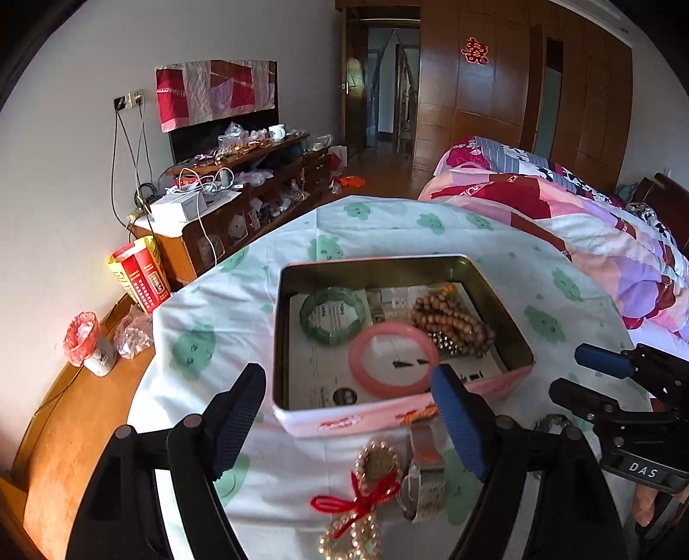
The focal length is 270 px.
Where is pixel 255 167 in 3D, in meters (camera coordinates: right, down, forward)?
(-0.553, -0.780, 1.392)

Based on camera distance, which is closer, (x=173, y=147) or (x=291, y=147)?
(x=173, y=147)

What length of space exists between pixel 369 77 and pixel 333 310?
421.1 centimetres

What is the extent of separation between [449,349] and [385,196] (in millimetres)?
2104

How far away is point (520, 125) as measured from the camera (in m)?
1.939

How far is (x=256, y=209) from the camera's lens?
4.435 feet

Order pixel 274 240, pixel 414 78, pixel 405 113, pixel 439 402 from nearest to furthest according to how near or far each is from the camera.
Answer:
pixel 439 402 → pixel 274 240 → pixel 414 78 → pixel 405 113

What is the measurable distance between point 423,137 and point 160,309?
3127 mm

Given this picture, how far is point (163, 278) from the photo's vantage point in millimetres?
1011

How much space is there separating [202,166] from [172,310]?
1101 mm

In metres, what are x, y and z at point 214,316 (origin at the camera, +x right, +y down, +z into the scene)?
(-0.135, 0.020, 0.245)

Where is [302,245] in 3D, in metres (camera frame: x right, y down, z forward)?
(-0.059, -0.068, 0.346)

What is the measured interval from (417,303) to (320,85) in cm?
275.8

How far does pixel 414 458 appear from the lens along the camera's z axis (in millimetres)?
136

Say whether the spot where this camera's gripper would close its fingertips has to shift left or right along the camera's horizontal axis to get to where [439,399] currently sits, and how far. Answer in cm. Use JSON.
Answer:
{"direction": "right", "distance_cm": 3.8}

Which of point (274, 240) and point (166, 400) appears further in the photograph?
point (274, 240)

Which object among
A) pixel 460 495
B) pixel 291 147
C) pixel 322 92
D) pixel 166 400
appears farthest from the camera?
pixel 322 92

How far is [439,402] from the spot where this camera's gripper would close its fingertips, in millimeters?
50

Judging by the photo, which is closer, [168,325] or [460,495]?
[460,495]

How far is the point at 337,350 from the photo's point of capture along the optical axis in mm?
232

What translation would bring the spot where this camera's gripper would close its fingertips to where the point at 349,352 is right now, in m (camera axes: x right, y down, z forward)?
(0.002, 0.013, 0.093)

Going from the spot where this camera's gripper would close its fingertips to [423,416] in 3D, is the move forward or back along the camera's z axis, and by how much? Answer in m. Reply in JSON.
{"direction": "forward", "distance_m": 0.043}

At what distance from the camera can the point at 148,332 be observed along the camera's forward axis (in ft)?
2.929

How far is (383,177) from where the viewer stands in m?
2.547

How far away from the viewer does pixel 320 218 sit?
39.6 cm

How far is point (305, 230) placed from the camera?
371mm

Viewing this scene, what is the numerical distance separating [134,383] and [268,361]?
1007mm
